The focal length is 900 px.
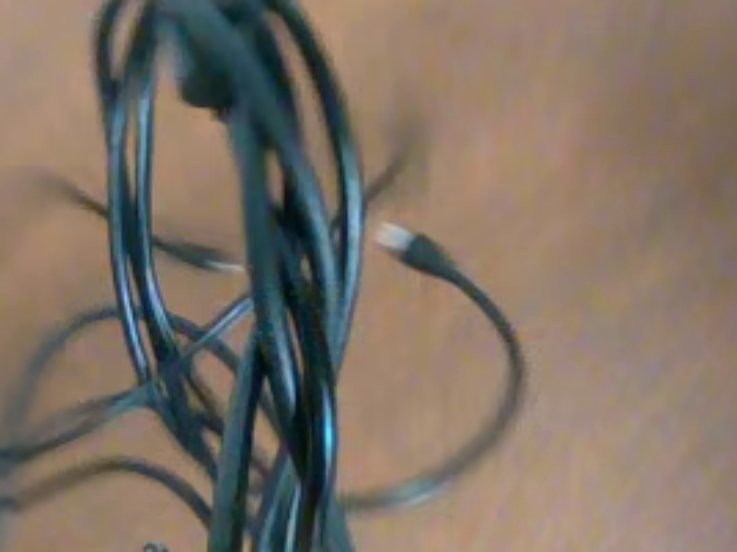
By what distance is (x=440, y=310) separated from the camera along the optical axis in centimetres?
32.2

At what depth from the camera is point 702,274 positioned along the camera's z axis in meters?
0.315

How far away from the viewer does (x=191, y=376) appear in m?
0.329

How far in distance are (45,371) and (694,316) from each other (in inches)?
9.20

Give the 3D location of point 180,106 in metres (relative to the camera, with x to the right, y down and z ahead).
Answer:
(-0.072, -0.065, 0.339)

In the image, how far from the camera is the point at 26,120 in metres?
0.344

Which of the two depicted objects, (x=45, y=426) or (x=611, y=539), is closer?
(x=611, y=539)

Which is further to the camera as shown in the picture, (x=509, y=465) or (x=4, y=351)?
(x=4, y=351)

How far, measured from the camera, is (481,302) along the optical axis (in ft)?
1.053

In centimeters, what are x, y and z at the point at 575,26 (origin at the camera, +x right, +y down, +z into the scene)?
(6.9, -8.6, 32.6)

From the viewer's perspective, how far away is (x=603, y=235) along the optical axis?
1.046 feet

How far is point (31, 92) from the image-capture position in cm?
34.5

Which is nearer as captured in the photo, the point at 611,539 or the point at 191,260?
the point at 611,539

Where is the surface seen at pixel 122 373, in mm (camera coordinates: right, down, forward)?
(-94, 37, 332)

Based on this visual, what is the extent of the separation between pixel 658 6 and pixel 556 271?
0.314ft

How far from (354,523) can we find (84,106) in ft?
0.620

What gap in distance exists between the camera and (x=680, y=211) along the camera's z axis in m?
0.317

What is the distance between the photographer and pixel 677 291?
0.315 m

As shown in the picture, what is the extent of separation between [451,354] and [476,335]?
0.011 m

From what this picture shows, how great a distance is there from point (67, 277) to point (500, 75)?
0.177 metres

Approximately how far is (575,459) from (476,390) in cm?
4.0
